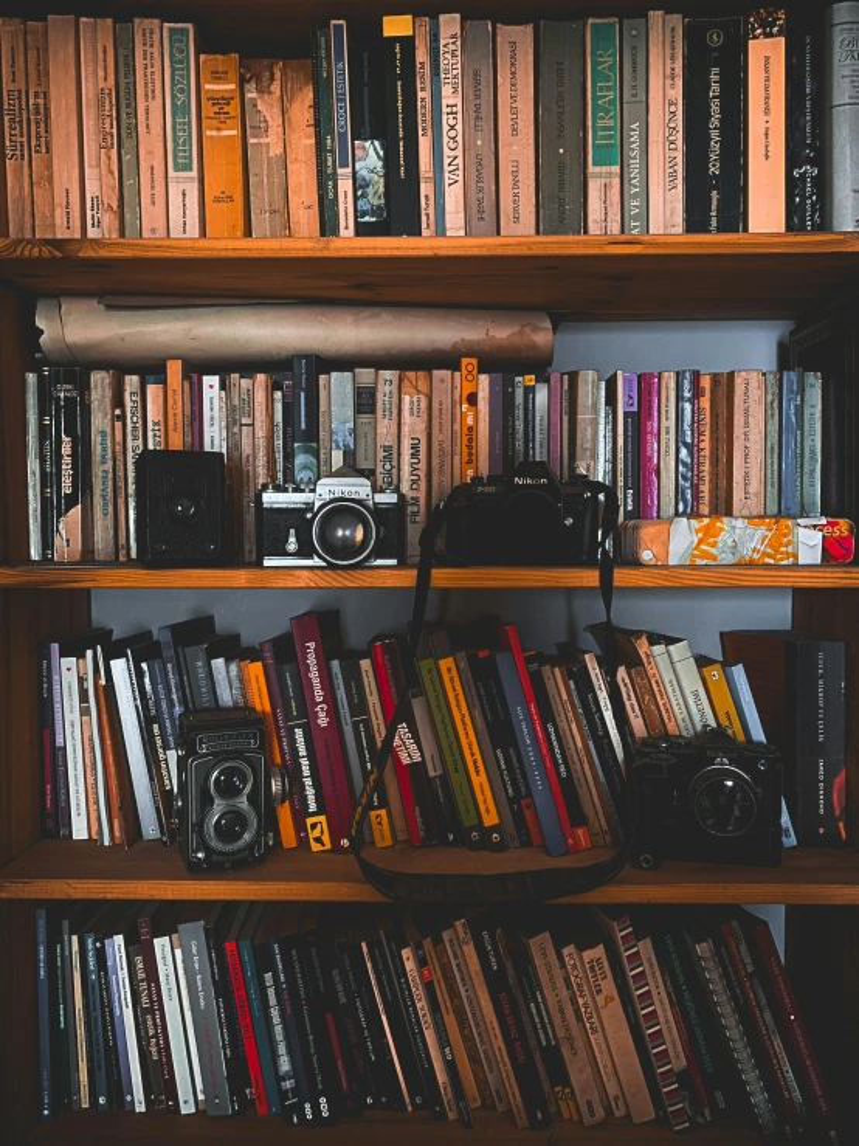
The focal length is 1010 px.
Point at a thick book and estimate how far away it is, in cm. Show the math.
Pixel: (714, 124)
Opposite edges: (714, 17), (714, 233)
Apparent span = 233 - 17 = 216 px
Real span ≈ 20.3 cm
Distance = focal length * real span / apparent span = 1010 * 20.3 / 216 = 94.9 cm
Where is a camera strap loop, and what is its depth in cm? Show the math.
Pixel: (489, 880)
Opposite edges: (470, 901), (591, 483)
Apparent span = sqrt((591 - 470)^2 + (901 - 483)^2) = 435 px
Real span ≈ 40.4 cm
Distance = focal length * real span / apparent span = 1010 * 40.4 / 435 = 93.8 cm
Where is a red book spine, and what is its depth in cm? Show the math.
Pixel: (323, 728)
Opposite edges: (304, 613), (344, 849)
Apparent span = sqrt((344 - 304)^2 + (849 - 613)^2) = 239 px
Real span ≈ 24.1 cm
Distance = focal length * real span / apparent span = 1010 * 24.1 / 239 = 101.8 cm
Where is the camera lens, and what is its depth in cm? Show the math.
Pixel: (723, 802)
Opposite edges: (701, 773), (745, 831)
Apparent span = sqrt((745 - 701)^2 + (831 - 773)^2) = 73 px
Real span ≈ 7.0 cm
Distance = focal length * real span / apparent span = 1010 * 7.0 / 73 = 96.8 cm
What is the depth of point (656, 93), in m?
0.946
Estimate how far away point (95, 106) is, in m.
0.958
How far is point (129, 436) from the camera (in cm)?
101.7
